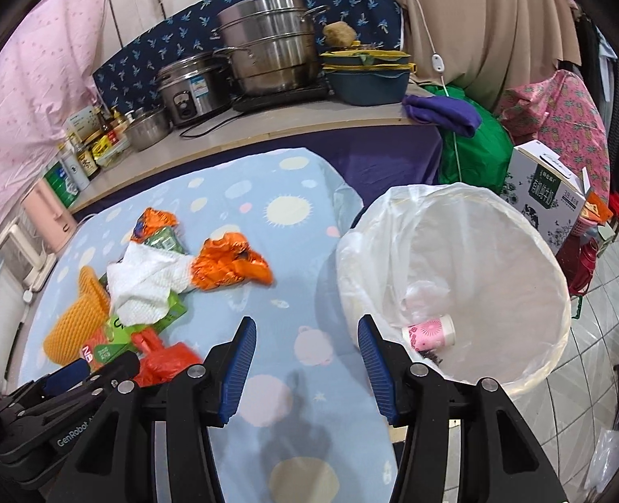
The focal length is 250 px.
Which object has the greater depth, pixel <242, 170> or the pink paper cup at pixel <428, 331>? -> pixel <242, 170>
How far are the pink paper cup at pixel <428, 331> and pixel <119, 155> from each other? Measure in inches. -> ~43.6 inches
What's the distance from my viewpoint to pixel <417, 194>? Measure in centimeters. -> ~26.5 centimeters
